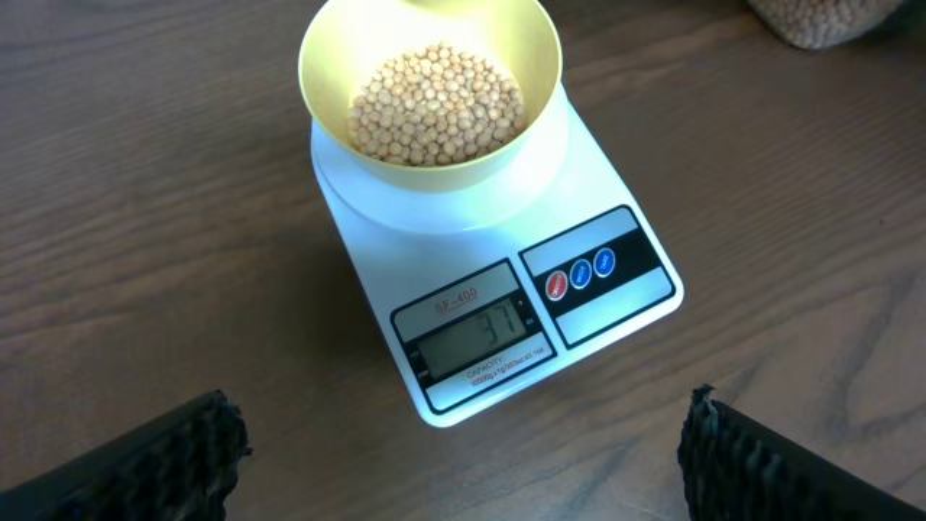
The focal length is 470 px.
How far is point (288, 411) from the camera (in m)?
0.237
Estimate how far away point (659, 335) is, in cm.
25.2
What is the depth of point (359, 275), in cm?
24.0
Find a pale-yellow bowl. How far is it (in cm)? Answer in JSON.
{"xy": [362, 31], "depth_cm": 23.7}
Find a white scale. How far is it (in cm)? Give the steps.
Position in the image: (515, 269)
Edge pixels: (362, 285), (608, 162)
Size in pixels = sqrt((608 - 362)**2 + (285 - 162)**2) = 275 px
Real size ~ 15.0 cm
Depth = focal length * real size / size in pixels = 470 * 15.0 / 275 = 25.6 cm
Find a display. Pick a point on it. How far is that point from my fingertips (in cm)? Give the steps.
Where the fingertips would meet: pixel (462, 427), depth ~ 9.5 cm
Display: pixel (486, 330), depth ~ 23.4 cm
Forward = object depth - fingertip depth = 23.4 - 9.5 = 13.9 cm
Right of the fingertips ~ 1.1 cm
Down from the fingertips ~ 0.1 cm
Total distance = sqrt(forward**2 + right**2 + down**2) = sqrt(13.9**2 + 1.1**2 + 0.1**2) = 13.9 cm
